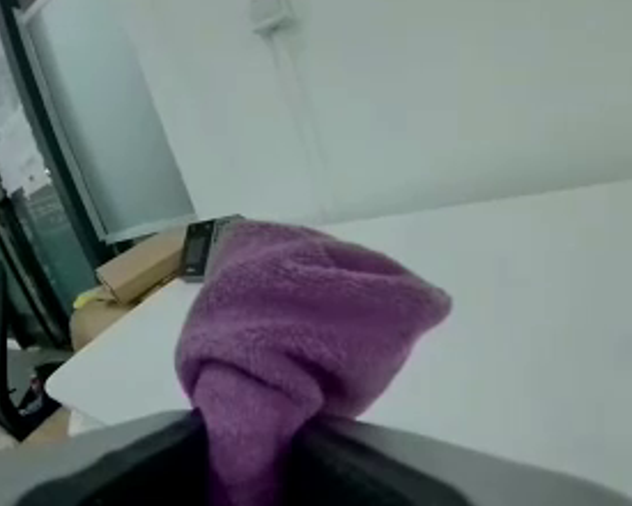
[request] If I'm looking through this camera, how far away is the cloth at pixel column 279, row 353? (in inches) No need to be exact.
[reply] Looks like 4 inches.
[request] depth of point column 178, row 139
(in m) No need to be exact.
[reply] Around 0.85 meters.
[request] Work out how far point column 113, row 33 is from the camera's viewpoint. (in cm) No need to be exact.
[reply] Roughly 112 centimeters.
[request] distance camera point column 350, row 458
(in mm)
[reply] Looks like 77 millimeters.
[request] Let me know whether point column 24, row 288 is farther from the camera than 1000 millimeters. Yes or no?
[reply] Yes
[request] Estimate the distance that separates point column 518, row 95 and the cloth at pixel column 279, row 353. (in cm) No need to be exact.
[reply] About 76 centimeters apart.
